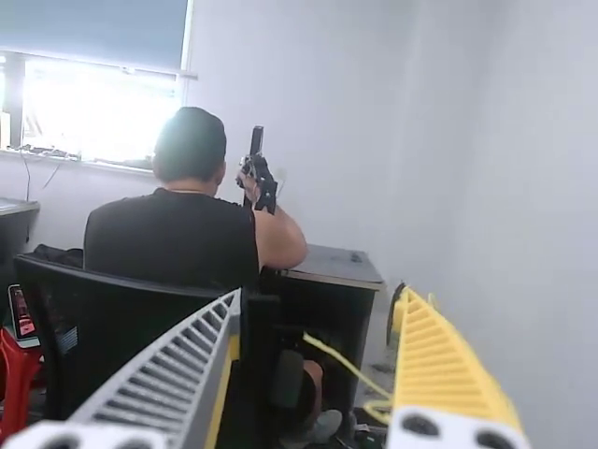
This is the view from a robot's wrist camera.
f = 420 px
> How far does pixel column 481, row 73 lie from the point of view of this shot?
1.61 m.
> What's the camera's distance to pixel column 513, row 244?
1.25 m.
> Pixel column 219, row 96 from pixel column 481, row 73, distance?
1.07 m.
> How long would a straight line from pixel column 47, row 230 to pixel column 505, row 162 be?
2.04 m.
> farther from camera: pixel column 44, row 273 than pixel column 219, row 96? (yes/no)
No.
> Along the viewing direction, how far away is pixel column 47, row 230?
2.11 m.
